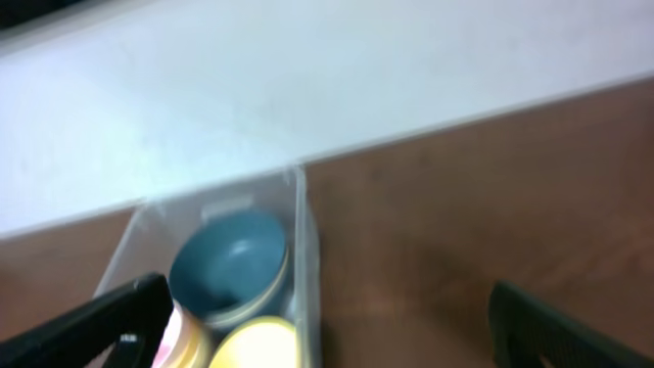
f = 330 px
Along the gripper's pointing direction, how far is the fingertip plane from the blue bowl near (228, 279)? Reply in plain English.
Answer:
Approx. 29.9 centimetres.
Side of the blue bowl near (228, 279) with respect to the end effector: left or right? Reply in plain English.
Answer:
Should be left.
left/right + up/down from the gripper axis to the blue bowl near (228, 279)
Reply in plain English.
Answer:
You'd move 13.8 centimetres to the left and 25.0 centimetres down.
